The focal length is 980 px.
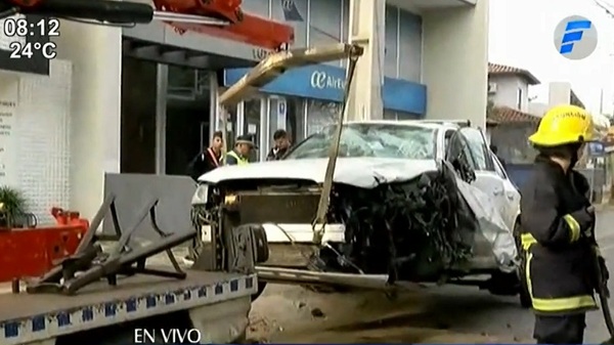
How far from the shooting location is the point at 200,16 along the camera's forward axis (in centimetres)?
754

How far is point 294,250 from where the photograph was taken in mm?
8008

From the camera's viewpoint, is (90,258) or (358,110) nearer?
(90,258)

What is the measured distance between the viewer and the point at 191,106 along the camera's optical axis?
742 inches

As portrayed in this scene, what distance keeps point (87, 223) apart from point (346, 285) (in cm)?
229

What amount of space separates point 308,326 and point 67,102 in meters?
7.27

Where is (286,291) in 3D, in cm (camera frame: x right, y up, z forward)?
(-24, -134, 1109)

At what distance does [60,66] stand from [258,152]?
6.09m

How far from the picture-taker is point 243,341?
6.21m

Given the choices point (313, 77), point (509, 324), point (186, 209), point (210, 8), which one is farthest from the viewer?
point (313, 77)

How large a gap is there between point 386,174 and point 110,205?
288 centimetres

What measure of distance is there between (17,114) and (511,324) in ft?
25.7

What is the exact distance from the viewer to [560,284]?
482 cm

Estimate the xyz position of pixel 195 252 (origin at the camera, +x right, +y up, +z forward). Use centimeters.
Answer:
(-83, -60, 732)

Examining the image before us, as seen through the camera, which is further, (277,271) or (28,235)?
(277,271)

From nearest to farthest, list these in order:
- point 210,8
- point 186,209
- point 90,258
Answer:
1. point 90,258
2. point 210,8
3. point 186,209

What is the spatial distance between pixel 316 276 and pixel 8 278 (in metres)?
2.80

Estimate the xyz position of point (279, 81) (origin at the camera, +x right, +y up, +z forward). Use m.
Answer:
(-0.55, 1.84, 19.75)

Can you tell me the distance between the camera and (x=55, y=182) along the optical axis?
14477mm

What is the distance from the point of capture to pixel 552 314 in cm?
484

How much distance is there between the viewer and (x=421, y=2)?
27.7 meters

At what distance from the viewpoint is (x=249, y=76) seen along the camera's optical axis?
8305 mm

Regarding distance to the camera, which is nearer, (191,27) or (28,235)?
(28,235)
